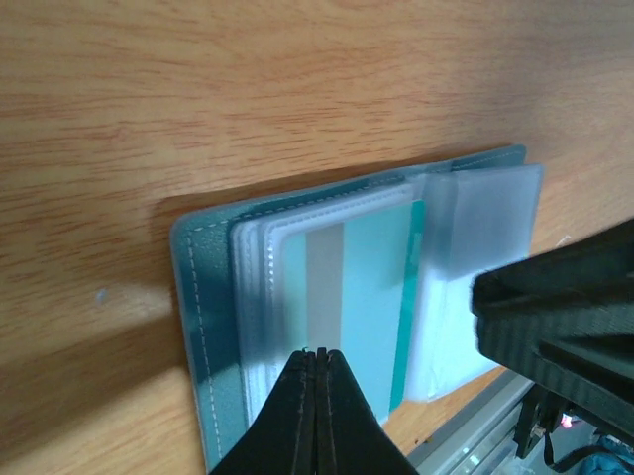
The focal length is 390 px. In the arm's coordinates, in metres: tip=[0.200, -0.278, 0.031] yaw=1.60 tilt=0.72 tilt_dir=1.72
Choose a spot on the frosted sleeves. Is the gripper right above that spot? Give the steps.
Frosted sleeves: pixel (475, 228)
Going straight down, the gripper lands at: (287, 348)
Gap right in the picture ≈ 0.080 m
Gap up in the picture ≈ 0.018 m
Picture right, in the arm's axes = (cos(yaw), sin(yaw)) = (cos(1.60), sin(1.60)) = (-0.029, 1.000)
Picture up, in the arm's axes = (-sin(yaw), cos(yaw)) = (-1.000, -0.029)
Move = gap right × picture right + gap up × picture up = 0.080 × (-0.029, 1.000) + 0.018 × (-1.000, -0.029) = (-0.020, 0.079) m
Goal = tip + move = (0.200, -0.278) + (-0.020, 0.079) = (0.180, -0.199) m
Distance to move = √((-0.020)² + 0.079²) = 0.081 m
Lined up (within 0.02 m)? 0.081 ≥ 0.02, so no
